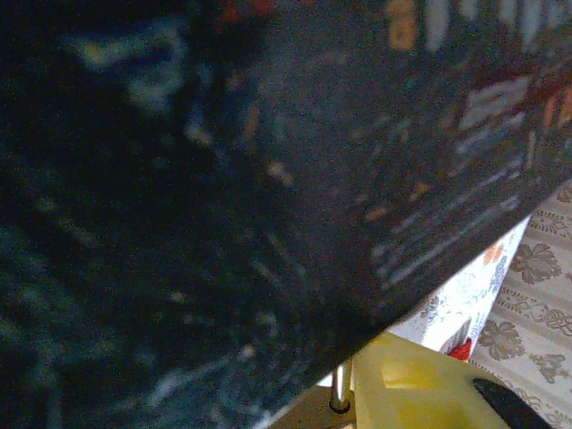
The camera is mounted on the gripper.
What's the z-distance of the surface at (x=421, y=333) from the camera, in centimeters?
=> 36.6 cm.
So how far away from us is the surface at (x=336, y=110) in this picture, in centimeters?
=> 5.0 cm.
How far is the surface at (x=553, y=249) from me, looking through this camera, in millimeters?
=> 547 mm.
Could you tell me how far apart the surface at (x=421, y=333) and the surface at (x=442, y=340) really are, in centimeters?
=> 8.4 cm.
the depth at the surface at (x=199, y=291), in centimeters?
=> 5.1 cm.
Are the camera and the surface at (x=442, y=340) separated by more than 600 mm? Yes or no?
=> No.
